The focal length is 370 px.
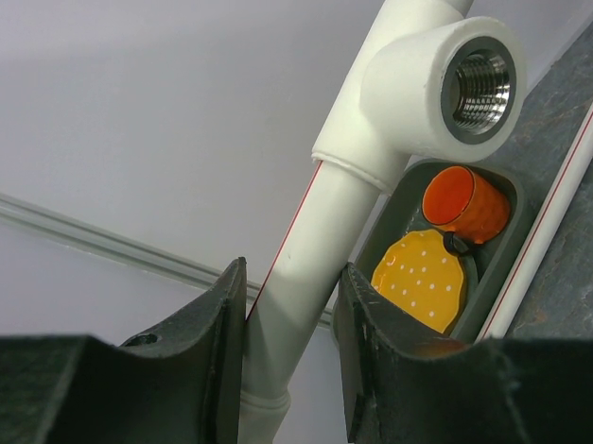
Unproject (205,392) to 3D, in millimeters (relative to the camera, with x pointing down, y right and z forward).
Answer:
(32, -17, 69)

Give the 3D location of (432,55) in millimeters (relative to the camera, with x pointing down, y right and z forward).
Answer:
(-43, 35, 94)

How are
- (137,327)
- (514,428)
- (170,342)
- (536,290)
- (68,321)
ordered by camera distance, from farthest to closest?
1. (137,327)
2. (68,321)
3. (536,290)
4. (170,342)
5. (514,428)

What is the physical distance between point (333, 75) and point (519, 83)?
464mm

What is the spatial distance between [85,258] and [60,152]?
16.2cm

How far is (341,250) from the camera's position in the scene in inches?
5.16

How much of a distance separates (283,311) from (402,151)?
0.221ft

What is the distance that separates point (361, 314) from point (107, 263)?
58.8cm

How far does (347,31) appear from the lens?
0.51 metres

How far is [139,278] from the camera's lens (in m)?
0.60

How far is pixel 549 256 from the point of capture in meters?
0.43

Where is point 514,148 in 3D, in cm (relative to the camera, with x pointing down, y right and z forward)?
(-10.8, 32.1, 53.9)

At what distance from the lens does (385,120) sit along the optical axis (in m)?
0.11

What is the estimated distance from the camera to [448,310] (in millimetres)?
489

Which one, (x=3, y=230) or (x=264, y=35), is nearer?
(x=264, y=35)

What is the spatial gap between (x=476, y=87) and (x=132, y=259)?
0.60 metres

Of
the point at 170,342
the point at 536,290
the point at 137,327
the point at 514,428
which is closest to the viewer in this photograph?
the point at 514,428

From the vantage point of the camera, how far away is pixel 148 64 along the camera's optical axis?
0.49m

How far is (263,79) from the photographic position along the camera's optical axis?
52.2cm

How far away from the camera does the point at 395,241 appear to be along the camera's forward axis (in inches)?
25.62

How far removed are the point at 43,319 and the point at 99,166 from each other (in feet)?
0.73

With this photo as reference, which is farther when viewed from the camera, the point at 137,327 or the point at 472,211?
the point at 137,327
